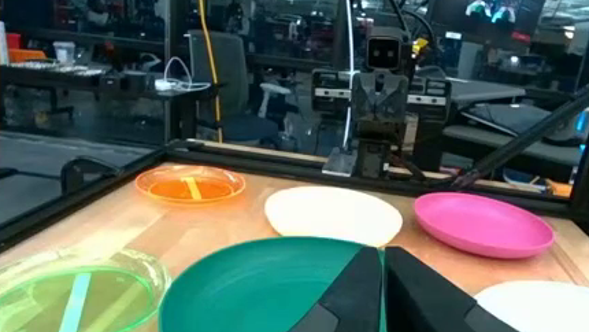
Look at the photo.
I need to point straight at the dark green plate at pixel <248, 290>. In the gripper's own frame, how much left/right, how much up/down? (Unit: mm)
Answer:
Left by 94mm, down by 177mm.
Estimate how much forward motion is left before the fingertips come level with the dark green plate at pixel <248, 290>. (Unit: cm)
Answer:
26.0cm.
